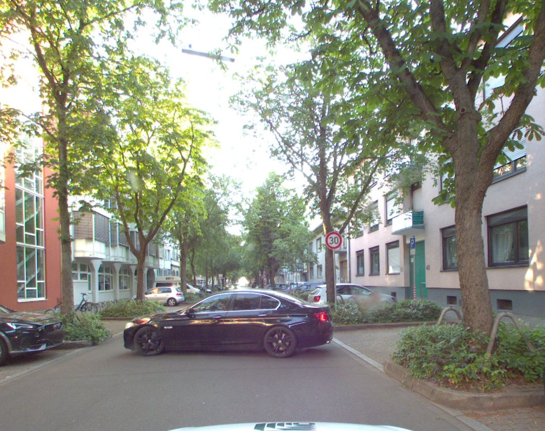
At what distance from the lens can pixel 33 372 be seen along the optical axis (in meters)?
6.73

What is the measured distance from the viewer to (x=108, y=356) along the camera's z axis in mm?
7989

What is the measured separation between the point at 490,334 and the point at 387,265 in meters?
19.2

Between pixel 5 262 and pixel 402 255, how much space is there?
65.9 feet

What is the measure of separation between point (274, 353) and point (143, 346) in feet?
10.2

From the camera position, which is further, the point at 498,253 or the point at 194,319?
the point at 498,253

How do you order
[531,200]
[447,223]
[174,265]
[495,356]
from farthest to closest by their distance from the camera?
[174,265] → [447,223] → [531,200] → [495,356]

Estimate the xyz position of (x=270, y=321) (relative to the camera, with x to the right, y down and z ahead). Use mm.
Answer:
(-26, 2172, 7521)

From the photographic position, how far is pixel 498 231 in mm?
13932

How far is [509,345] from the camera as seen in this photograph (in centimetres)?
476

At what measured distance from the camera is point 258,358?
726 cm

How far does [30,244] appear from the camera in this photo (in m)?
22.5

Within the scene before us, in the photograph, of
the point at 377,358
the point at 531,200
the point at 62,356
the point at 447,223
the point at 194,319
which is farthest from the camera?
the point at 447,223

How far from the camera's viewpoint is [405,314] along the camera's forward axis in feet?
39.6

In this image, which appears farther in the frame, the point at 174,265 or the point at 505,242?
the point at 174,265

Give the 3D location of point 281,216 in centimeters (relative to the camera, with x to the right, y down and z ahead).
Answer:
(106, 26, 4239)

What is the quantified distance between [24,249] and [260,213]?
20560 millimetres

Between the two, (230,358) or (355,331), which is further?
(355,331)

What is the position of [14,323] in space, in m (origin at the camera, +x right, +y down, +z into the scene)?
(-5.34, 2.22, 7.55)

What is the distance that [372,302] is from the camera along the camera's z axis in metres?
13.6

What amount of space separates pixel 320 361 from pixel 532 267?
855 centimetres

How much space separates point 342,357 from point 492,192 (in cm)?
979

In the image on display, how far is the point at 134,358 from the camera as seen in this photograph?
751 cm
